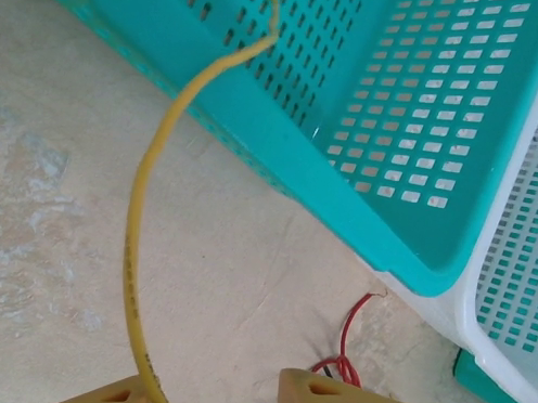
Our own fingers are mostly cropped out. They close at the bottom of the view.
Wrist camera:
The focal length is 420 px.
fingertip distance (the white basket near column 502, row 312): 42.1 centimetres
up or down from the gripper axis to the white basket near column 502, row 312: down
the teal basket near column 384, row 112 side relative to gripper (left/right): right
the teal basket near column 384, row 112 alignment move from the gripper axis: right 10.3 centimetres, then up 2.6 centimetres
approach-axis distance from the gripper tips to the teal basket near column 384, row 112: 19.5 centimetres
